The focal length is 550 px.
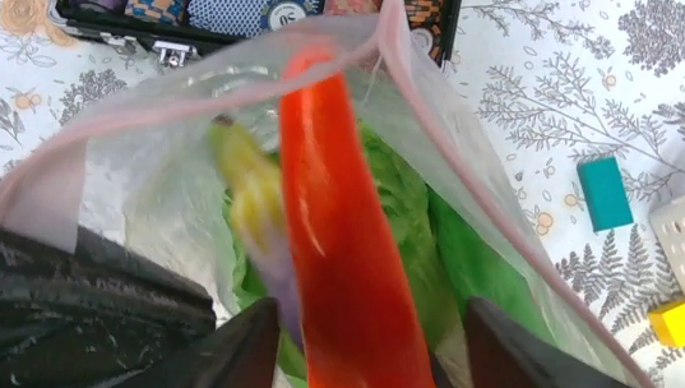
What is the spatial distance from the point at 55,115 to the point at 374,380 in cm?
40.7

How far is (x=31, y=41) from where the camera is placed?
0.467 metres

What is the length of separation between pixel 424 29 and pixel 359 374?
319 millimetres

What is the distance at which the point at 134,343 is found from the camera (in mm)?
116

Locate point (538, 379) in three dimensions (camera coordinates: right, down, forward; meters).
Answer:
(0.031, 0.029, 0.084)

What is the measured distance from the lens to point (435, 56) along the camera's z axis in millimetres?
394

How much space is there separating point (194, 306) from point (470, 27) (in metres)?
0.363

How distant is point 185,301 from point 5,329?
0.037 metres

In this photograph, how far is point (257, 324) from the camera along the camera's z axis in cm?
12.2

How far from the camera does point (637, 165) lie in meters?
0.395

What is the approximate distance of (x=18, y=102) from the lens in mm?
458

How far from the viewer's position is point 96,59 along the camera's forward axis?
0.458 metres

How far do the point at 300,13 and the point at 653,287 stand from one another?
323 mm

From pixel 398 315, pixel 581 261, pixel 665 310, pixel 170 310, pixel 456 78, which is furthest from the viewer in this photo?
pixel 456 78

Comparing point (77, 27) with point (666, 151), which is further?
point (77, 27)

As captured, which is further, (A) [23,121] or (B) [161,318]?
(A) [23,121]

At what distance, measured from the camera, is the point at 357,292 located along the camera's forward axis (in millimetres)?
137

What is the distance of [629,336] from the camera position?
1.222ft

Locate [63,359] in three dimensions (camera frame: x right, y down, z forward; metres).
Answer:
(-0.056, 0.033, 0.110)

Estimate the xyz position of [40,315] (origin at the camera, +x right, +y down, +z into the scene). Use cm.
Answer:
(-5.4, 2.2, 9.9)

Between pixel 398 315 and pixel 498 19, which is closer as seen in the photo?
pixel 398 315

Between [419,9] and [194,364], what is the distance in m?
0.344

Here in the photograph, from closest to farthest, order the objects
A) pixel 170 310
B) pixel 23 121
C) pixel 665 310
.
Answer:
1. pixel 170 310
2. pixel 665 310
3. pixel 23 121
